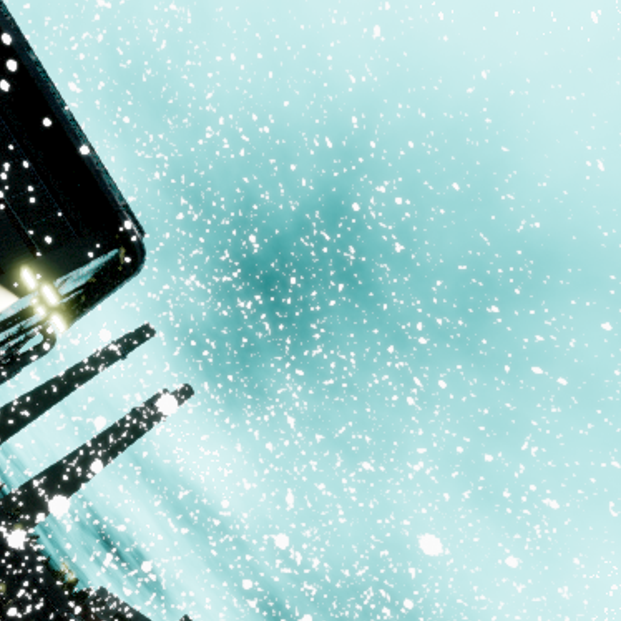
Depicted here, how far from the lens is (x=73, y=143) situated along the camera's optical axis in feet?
61.3

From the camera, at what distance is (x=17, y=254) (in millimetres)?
17734

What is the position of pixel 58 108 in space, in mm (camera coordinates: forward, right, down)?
(18644, -9222, -7279)

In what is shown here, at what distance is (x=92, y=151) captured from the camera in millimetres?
20351

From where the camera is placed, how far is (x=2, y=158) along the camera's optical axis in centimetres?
1829

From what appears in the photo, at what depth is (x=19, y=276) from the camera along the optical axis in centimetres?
1741

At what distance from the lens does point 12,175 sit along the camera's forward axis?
18390mm

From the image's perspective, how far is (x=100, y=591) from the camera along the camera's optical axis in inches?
2064

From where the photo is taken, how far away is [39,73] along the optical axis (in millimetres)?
18477

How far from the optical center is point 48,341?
36988 millimetres
